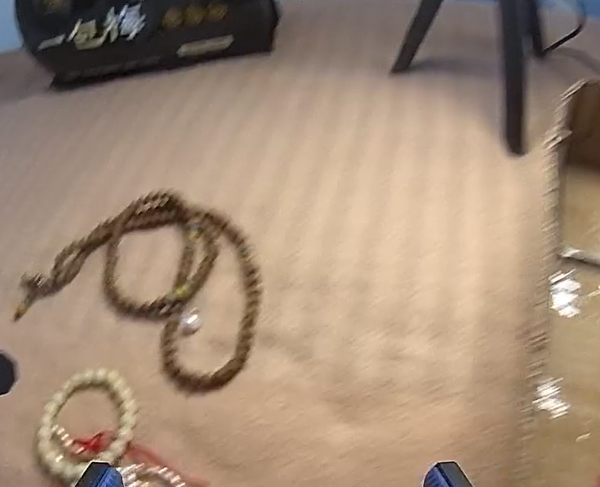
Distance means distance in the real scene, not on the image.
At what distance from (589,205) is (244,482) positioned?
9.43 inches

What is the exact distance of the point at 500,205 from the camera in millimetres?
278

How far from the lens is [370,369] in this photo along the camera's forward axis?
8.93 inches

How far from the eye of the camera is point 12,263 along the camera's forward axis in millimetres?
321

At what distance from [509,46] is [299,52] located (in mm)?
192

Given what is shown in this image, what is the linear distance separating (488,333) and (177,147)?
0.823ft

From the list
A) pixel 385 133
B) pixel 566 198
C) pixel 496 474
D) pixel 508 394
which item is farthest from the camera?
pixel 385 133

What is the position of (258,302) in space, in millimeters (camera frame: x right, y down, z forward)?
(-22, 30, 260)

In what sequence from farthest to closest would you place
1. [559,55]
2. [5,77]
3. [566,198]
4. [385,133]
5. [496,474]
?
[5,77] → [559,55] → [385,133] → [566,198] → [496,474]

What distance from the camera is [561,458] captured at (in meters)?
0.178

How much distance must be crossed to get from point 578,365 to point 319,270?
5.56 inches

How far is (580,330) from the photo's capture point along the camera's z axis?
214mm

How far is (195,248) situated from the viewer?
0.292m

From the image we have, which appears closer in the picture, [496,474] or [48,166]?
[496,474]

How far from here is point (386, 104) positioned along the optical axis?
353 millimetres

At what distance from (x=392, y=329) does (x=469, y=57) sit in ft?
0.863

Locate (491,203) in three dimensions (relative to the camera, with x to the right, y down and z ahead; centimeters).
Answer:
(11.1, -2.7, 28.0)

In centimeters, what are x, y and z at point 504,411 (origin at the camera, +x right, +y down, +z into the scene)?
(9.2, 7.1, 20.2)

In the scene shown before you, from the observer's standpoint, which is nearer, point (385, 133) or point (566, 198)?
point (566, 198)

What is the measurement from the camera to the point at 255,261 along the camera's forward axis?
0.915ft

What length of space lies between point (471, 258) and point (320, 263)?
0.267 feet

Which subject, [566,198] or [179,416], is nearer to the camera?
[179,416]

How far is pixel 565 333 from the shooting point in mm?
215
